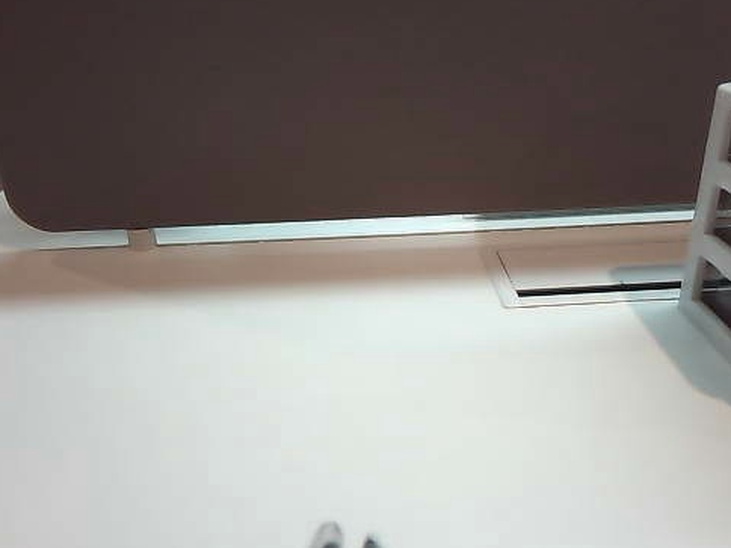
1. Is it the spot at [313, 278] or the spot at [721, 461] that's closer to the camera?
the spot at [721, 461]
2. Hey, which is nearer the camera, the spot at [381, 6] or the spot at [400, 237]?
the spot at [381, 6]
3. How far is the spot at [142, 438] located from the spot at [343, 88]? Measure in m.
0.311 m
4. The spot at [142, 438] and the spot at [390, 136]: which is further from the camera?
the spot at [390, 136]
